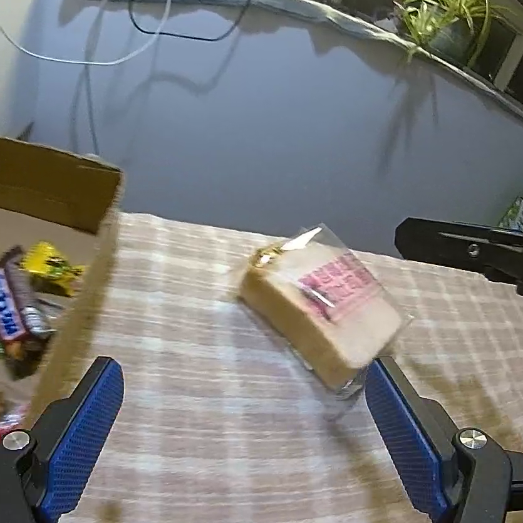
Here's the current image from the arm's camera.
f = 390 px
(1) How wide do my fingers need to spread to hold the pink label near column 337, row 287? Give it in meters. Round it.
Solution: I'd estimate 0.04 m.
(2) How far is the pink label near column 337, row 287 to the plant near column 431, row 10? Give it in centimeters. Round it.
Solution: Straight line: 61 cm.
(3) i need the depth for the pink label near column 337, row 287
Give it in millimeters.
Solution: Roughly 258 mm from the viewpoint.
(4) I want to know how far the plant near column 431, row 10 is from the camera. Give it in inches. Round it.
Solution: Around 21 in.
